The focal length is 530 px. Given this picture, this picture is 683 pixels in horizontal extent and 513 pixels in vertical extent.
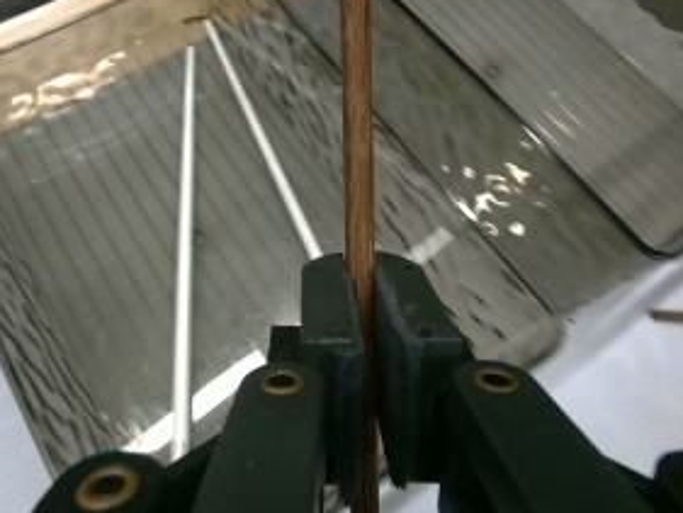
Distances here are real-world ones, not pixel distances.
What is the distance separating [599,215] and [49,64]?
0.28 m

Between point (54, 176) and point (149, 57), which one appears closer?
point (54, 176)

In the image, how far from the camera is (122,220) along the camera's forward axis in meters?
0.25

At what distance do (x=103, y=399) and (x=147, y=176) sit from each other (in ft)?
0.36

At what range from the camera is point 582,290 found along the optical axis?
22.5 centimetres

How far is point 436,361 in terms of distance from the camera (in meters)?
0.08

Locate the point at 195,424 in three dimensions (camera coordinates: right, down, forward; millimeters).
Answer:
(-62, 71, 219)

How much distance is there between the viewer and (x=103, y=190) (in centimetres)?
25.8

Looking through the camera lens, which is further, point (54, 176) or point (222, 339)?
point (54, 176)

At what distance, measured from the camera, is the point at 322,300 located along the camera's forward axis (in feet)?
0.30

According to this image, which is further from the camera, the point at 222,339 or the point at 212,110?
the point at 212,110

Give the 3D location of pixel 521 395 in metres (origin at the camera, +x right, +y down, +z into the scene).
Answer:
(0.023, 0.018, 0.070)

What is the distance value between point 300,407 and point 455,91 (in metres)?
0.19

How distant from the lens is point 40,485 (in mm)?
206

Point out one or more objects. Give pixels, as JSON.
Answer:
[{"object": "thin brown wooden chopstick", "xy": [356, 115]}]

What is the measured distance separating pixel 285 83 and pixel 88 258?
138mm

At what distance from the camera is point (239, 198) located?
0.858ft

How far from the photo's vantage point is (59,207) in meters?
0.25
